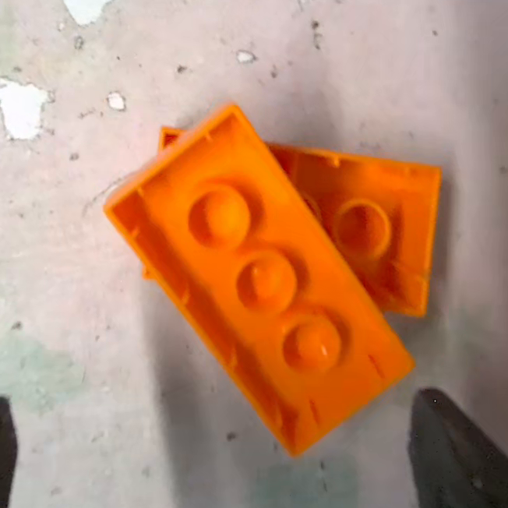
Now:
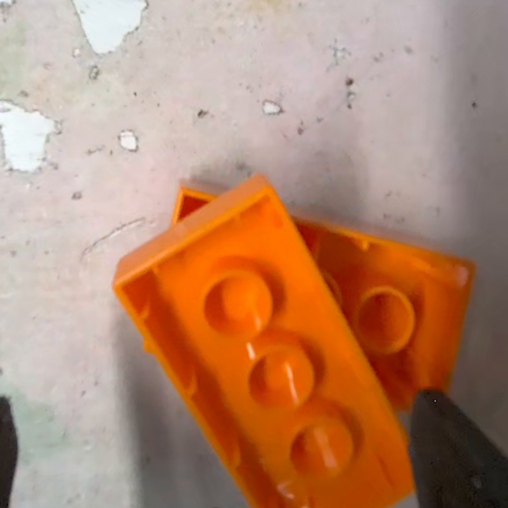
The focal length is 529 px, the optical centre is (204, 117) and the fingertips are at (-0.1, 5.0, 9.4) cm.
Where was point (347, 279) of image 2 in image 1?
[326, 199]
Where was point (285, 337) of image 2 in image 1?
[266, 246]
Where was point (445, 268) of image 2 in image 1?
[413, 176]
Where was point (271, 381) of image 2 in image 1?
[260, 291]
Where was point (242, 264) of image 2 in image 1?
[220, 182]
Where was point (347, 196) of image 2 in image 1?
[323, 131]
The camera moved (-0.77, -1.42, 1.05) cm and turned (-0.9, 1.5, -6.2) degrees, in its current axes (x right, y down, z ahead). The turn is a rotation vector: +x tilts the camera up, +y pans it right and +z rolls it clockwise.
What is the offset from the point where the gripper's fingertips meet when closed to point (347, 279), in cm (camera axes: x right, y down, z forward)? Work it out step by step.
Match in image 1: (326, 199)
Lens distortion: small
With the camera's turn undone = (326, 199) rotated by (0.9, -1.5, 6.2) degrees = (302, 202)
Parallax in y = 202 - 279 = -77 px
Pixels from centre = 202 - 117 = 85 px
Depth = (focal length · move down - pixels from centre · move ahead) / parallax = (529 · (-1.42) - 85 · 1.05) / (-77) = (-751.18 - 89.25) / (-77) = -840.43 / (-77) = 10.9 cm
Right of the camera ≈ 2.9 cm
Down from the camera ≈ 3.1 cm
From the fingertips = (right, down, depth) - fingertips = (2.9, 3.1, 10.9) - (-0.1, 5.0, 9.4) = (3.0, -1.9, 1.5) cm
Between the fingers? no
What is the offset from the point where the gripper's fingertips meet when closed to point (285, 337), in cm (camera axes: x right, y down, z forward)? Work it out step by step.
Match in image 1: (266, 246)
Lens distortion: small
With the camera's turn undone = (266, 246) rotated by (0.9, -1.5, 6.2) degrees = (238, 242)
Parallax in y = 242 - 337 = -95 px
Pixels from centre = 242 - 117 = 125 px
Depth = (focal length · move down - pixels from centre · move ahead) / parallax = (529 · (-1.42) - 125 · 1.05) / (-95) = (-751.18 - 131.25) / (-95) = -882.43 / (-95) = 9.3 cm
Right of the camera ≈ 1.4 cm
Down from the camera ≈ 3.6 cm
From the fingertips = (right, down, depth) - fingertips = (1.4, 3.6, 9.3) - (-0.1, 5.0, 9.4) = (1.5, -1.4, -0.1) cm
Between the fingers? maybe
